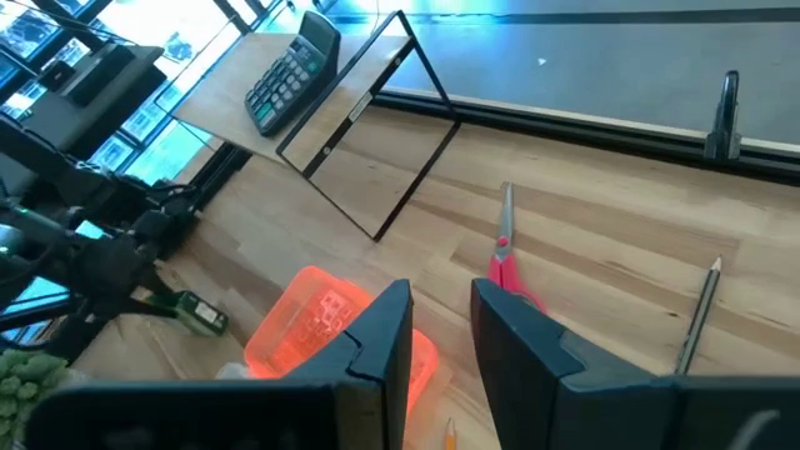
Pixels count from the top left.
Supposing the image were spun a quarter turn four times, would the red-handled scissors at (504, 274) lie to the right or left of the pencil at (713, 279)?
left
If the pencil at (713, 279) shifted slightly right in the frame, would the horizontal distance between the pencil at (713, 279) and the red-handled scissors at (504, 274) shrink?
no
